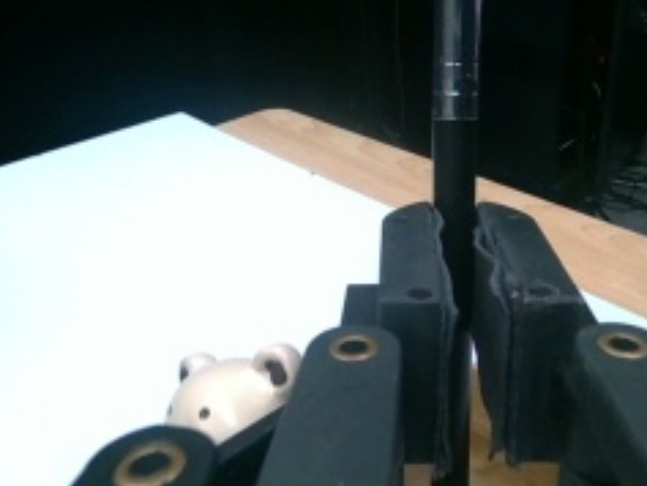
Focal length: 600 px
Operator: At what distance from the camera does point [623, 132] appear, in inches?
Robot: 60.5
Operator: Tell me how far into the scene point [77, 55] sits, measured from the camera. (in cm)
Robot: 93.5
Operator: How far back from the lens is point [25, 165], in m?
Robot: 0.499
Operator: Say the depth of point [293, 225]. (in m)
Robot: 0.367
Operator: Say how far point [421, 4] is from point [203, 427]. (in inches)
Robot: 55.8
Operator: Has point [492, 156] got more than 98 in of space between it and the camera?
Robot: no
